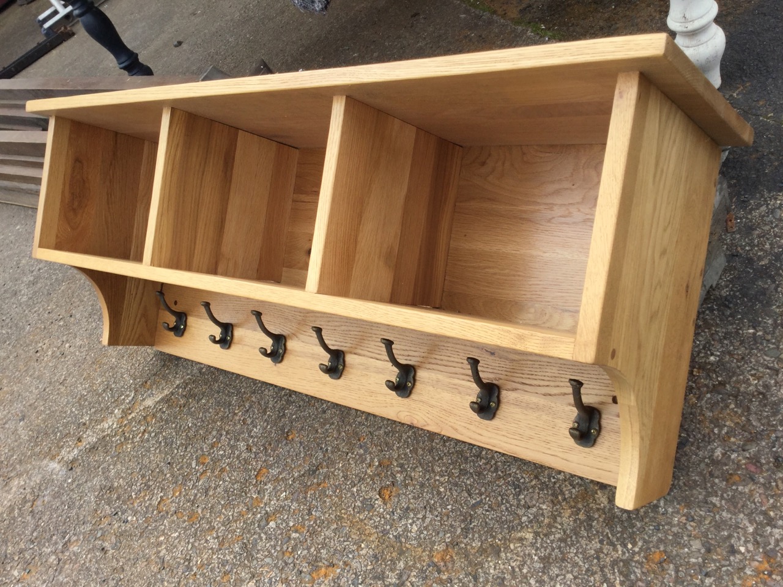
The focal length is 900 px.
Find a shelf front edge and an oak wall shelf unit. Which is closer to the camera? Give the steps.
Shelf front edge: at (338, 307), depth ≈ 133.7 cm
Oak wall shelf unit: at (416, 237), depth ≈ 157.0 cm
Compare the depths: 133.7 < 157.0
Closer to the camera: shelf front edge
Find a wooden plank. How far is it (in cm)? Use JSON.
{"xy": [439, 94], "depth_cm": 130.5}
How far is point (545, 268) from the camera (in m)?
1.51
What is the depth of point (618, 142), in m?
1.12
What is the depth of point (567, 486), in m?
1.52
